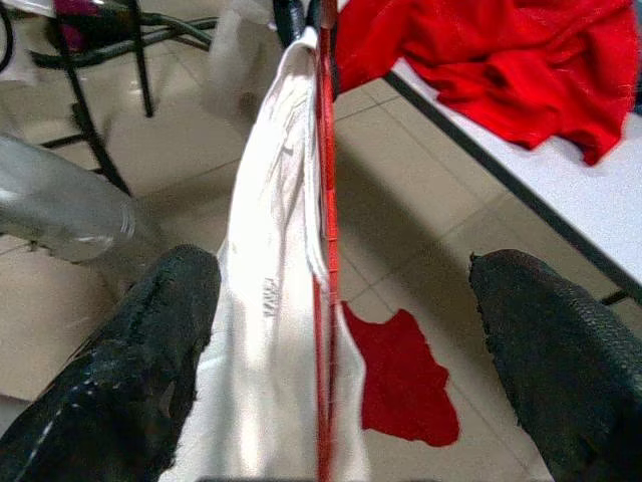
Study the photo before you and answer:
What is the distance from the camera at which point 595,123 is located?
386 millimetres

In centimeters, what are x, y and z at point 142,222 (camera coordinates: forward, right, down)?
(48.2, -21.4, -1.7)

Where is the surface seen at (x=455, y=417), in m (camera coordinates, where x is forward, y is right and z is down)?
(0.936, 0.317, 0.423)

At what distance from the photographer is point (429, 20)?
0.384 meters

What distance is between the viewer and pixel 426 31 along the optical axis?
0.387m

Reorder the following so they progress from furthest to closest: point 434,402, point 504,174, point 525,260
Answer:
point 434,402
point 504,174
point 525,260

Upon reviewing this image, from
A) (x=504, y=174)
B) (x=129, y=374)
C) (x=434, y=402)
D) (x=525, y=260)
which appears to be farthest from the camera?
(x=434, y=402)

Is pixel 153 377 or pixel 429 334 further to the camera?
pixel 429 334

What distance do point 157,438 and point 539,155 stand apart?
0.400 meters

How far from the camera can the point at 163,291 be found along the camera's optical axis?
7.2 centimetres

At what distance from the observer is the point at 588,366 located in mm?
61

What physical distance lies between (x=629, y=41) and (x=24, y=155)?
58.9 centimetres

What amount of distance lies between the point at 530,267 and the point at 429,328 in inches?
40.28

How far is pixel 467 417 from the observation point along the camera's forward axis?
0.944m

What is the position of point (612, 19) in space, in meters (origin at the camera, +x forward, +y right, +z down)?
(0.402, 0.294, -0.218)

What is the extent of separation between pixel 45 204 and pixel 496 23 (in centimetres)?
45.8

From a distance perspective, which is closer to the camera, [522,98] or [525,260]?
[525,260]

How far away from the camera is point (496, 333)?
0.088 meters

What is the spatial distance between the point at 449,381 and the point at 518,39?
2.685 feet

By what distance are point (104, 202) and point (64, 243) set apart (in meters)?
0.058

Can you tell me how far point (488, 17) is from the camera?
0.380 m

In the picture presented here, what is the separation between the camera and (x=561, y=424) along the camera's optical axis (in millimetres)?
68

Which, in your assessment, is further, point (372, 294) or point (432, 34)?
point (372, 294)
